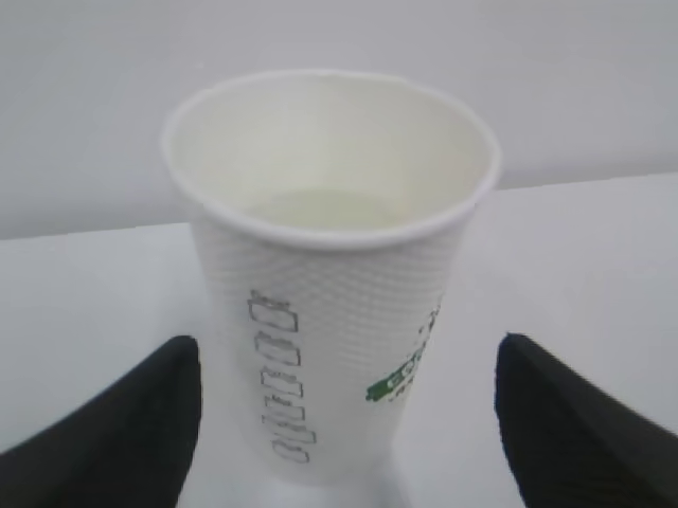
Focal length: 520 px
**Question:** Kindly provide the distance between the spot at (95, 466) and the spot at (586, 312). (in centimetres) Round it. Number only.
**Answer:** 22

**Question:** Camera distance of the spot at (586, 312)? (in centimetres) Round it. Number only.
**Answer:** 24

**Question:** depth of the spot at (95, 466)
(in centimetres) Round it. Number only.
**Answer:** 7

